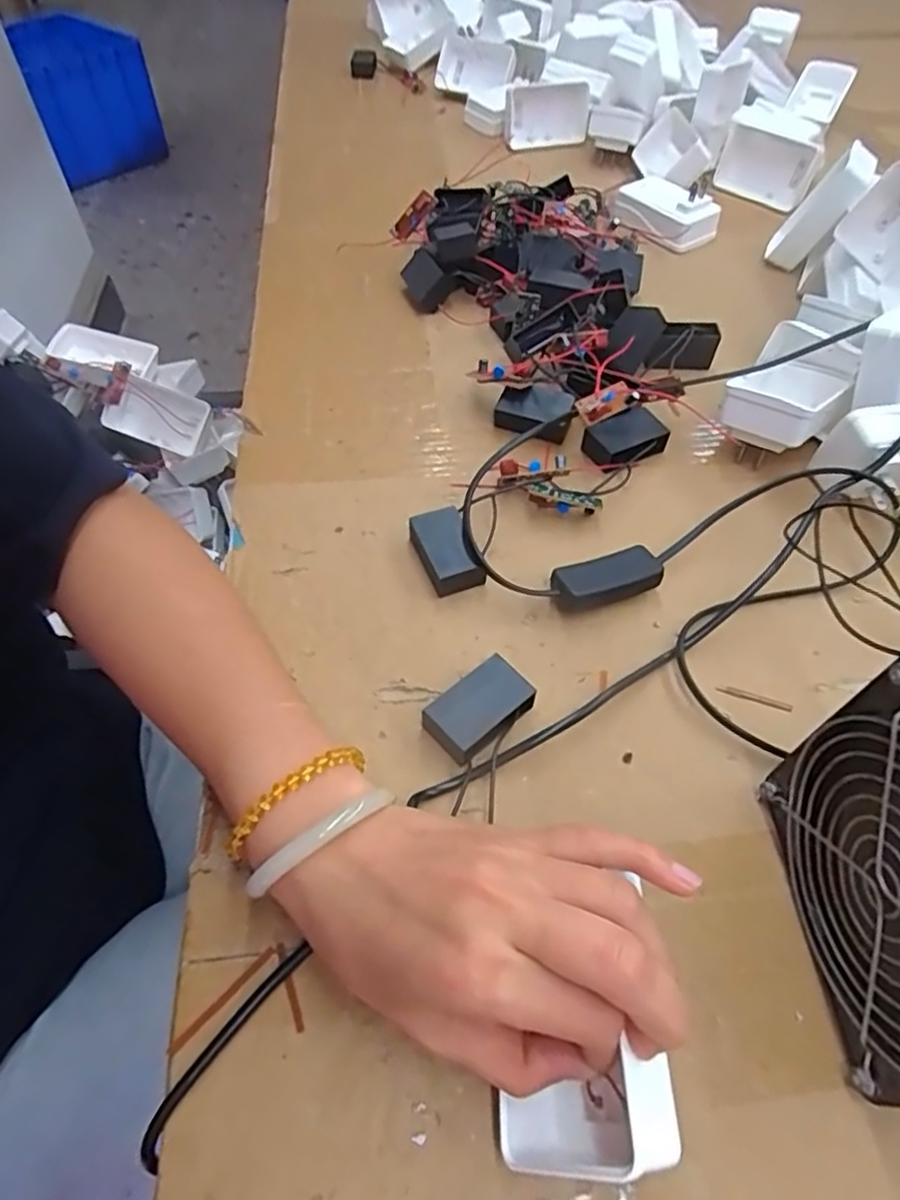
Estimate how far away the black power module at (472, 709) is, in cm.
31.3
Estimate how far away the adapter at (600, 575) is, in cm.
36.1
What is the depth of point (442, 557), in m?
0.361
